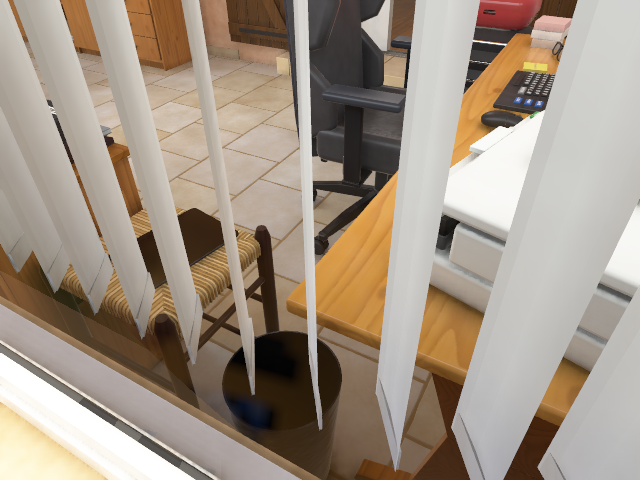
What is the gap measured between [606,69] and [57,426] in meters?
0.56

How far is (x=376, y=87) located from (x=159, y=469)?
1788 mm

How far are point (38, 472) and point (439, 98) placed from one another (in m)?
0.53

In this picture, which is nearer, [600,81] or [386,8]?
[600,81]

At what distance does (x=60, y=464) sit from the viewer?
49.2 cm

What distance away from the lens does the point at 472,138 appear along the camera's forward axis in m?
1.09

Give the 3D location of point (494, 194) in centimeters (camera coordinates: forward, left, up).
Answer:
(61.1, -22.9, 6.0)

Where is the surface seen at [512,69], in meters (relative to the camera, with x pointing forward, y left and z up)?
(1.469, -0.608, 0.539)

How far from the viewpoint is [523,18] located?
75.23 inches

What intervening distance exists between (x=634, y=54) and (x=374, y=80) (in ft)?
5.99

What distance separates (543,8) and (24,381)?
3071 mm

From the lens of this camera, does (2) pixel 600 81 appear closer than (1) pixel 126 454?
Yes

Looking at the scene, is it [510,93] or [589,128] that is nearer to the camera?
[589,128]

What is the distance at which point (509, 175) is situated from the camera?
0.65 meters

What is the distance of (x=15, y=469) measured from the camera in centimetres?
48.9

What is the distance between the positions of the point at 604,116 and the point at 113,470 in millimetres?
496

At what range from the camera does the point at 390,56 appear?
3.59 meters

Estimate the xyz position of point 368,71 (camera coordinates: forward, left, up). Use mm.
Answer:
(1923, -201, 697)

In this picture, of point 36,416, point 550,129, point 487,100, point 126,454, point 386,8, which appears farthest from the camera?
point 386,8

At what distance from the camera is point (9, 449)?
50.6 centimetres

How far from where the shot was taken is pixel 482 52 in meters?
2.02

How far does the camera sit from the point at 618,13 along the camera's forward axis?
21.2 centimetres

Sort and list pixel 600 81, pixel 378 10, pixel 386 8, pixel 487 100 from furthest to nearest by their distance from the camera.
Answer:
pixel 386 8, pixel 378 10, pixel 487 100, pixel 600 81
